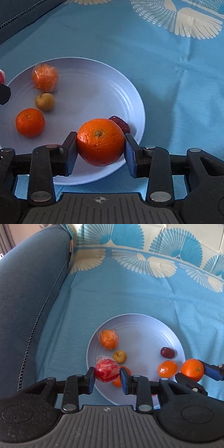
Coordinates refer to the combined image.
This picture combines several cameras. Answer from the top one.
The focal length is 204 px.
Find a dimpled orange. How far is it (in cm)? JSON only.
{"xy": [100, 142], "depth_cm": 12.4}
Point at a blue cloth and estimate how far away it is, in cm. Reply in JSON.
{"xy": [198, 93], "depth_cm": 31.9}
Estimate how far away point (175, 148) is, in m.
0.248
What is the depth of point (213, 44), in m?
0.409
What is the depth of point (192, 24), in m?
0.458
